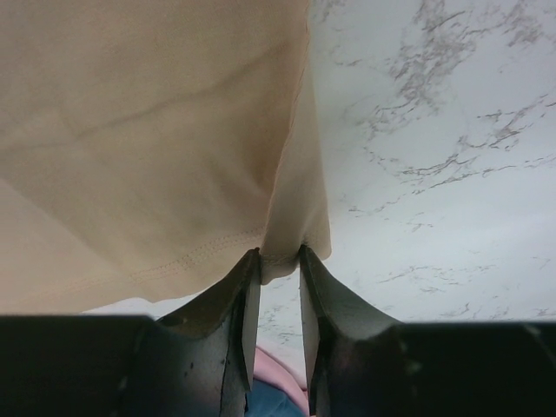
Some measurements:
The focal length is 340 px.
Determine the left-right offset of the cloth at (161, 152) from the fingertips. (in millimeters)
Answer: 45 mm left
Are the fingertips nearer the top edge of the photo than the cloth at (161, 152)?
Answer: no
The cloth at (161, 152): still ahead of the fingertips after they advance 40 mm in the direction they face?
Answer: no
